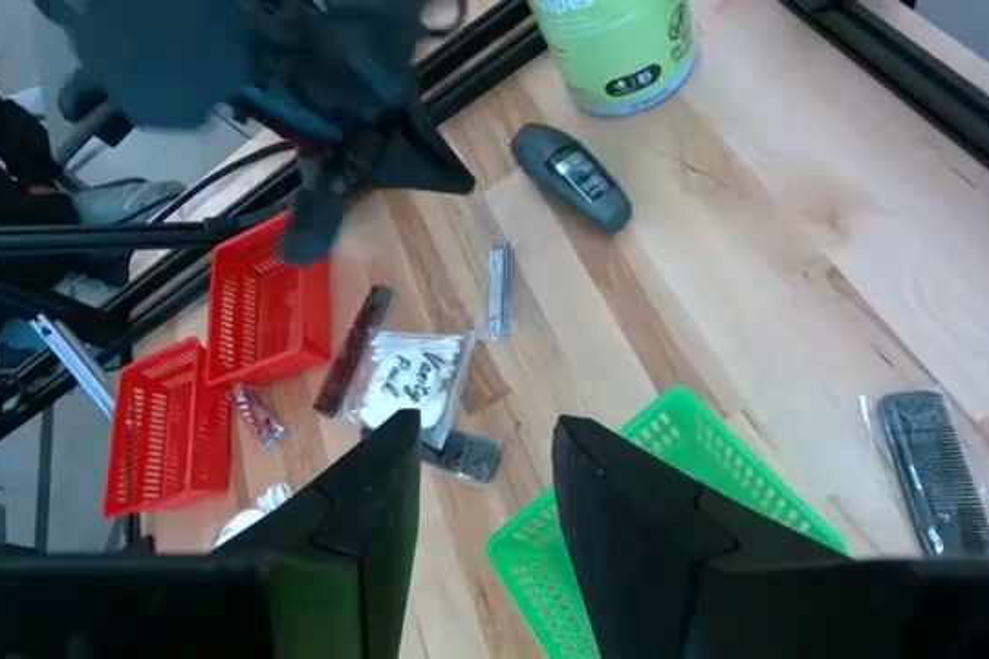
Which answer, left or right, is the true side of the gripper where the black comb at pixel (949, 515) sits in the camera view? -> right
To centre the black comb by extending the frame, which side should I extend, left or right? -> right
